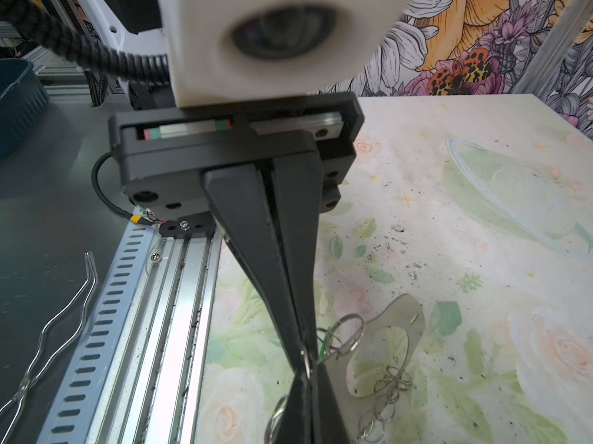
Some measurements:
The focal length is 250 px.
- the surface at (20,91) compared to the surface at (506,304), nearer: the surface at (506,304)
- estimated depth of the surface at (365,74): 60.5 cm
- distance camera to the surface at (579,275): 29.7 cm
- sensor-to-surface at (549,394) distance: 22.0 cm
